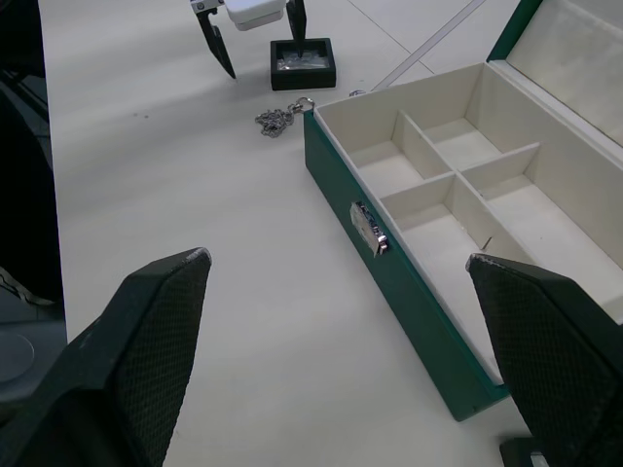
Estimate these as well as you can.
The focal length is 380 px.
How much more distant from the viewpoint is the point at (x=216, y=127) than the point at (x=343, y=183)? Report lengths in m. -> about 0.105 meters
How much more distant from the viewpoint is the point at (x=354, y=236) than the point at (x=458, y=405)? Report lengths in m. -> about 0.071 meters
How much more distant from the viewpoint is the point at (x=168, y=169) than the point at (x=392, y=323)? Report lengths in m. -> about 0.088 meters
